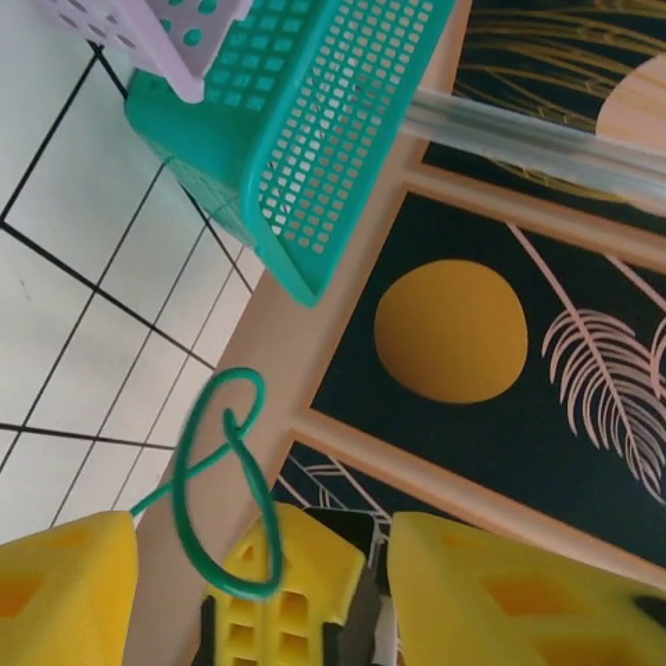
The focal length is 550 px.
What distance is the teal basket located at (x=282, y=104) from the camera at?
Answer:
24.3 cm
to point at the teal basket located at (x=282, y=104) how must the gripper move in left right and up down
Answer:
1.0 cm to the right and 5.6 cm up
Which side of the fingers is the lilac basket located at (x=190, y=31) on, and how far over?
Answer:
2.9 cm to the left
From the tips of the fingers, how far forward along the approach axis is the lilac basket located at (x=190, y=31)?
Answer:
19.2 cm
Up or down relative to the camera picture to get the arm pointing at the lilac basket located at (x=190, y=31)?
Answer:
up
